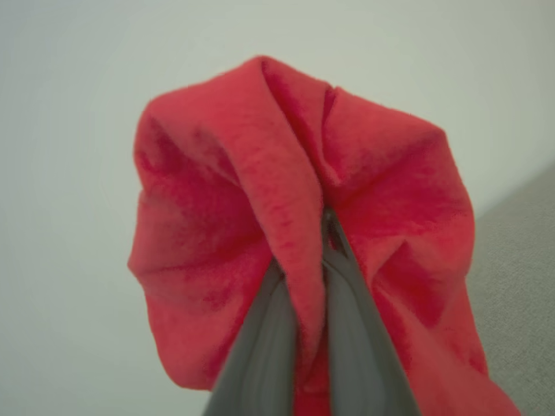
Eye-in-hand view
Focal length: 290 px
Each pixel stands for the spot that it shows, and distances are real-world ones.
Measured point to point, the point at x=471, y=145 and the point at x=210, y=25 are 43.3 cm apart.
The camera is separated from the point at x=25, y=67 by 29.2 cm.
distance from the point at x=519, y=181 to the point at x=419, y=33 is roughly 28.9 cm
